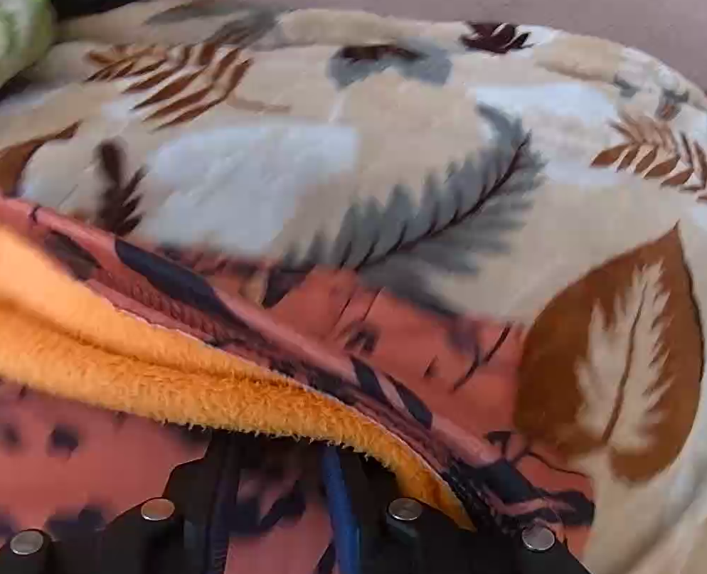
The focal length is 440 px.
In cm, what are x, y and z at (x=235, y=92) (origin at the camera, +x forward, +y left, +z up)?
(20.4, 5.7, 10.1)

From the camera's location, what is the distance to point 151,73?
0.217 metres

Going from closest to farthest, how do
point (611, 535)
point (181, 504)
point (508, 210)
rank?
1. point (181, 504)
2. point (611, 535)
3. point (508, 210)

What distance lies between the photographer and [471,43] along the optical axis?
0.244 m

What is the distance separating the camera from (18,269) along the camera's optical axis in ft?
0.317

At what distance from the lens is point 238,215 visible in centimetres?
17.0

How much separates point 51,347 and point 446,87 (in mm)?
217

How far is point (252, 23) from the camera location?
9.74 inches

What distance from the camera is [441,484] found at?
0.087 metres

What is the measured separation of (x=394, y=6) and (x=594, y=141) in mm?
168

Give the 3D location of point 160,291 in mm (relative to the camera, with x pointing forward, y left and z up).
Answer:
(118, 56, -1)

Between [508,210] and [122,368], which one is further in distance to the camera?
[508,210]

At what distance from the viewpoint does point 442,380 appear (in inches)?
5.10

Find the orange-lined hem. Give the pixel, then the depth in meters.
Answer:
(144,357), 0.094 meters

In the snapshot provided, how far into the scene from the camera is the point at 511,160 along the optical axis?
0.195 m

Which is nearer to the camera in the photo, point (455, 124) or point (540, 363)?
point (540, 363)

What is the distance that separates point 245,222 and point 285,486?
10.4 centimetres

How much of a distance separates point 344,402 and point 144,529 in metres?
0.049
